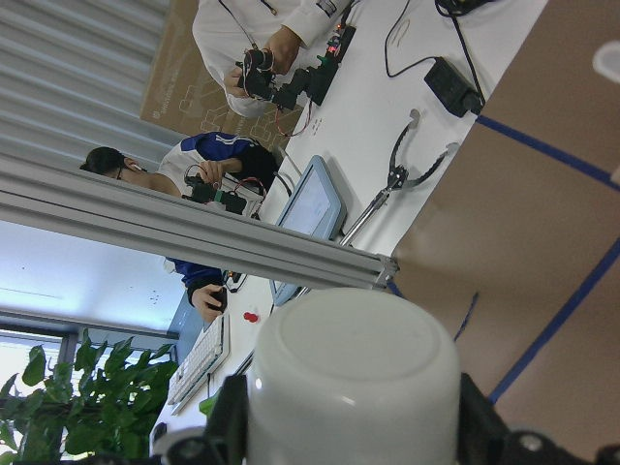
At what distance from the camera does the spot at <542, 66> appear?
Estimated at 49.9 centimeters.
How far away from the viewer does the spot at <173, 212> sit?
47.0 centimeters.
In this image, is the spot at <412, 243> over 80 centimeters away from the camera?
No.
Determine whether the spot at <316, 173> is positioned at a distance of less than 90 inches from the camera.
Yes.
